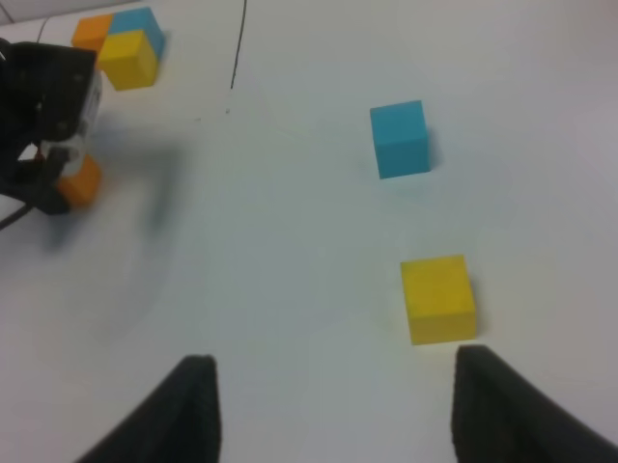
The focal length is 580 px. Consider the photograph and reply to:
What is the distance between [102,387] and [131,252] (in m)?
0.377

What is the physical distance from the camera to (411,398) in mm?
350

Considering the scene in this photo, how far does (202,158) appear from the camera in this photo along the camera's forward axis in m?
0.515

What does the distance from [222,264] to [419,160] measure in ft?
0.557

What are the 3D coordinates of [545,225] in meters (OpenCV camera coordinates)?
(0.164, -0.007, 0.404)

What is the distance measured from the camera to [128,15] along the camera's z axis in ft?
1.910

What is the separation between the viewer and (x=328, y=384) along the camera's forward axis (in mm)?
366

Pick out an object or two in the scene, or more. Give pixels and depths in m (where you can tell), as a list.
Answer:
- orange block (80, 179)
- loose blue cube (401, 138): 0.431 m
- yellow cube (439, 298): 0.354 m

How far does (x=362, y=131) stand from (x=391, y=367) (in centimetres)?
21.5

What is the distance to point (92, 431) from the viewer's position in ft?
0.328

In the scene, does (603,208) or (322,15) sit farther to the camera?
(322,15)

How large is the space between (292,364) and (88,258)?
201mm

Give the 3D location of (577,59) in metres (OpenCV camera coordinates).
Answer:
(0.228, -0.148, 0.494)

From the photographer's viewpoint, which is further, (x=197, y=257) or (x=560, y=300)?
(x=197, y=257)

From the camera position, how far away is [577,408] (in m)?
0.103

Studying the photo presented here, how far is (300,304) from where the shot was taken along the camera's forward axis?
405mm

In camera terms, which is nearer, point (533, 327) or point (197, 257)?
point (533, 327)

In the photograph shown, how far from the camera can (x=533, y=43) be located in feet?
1.693
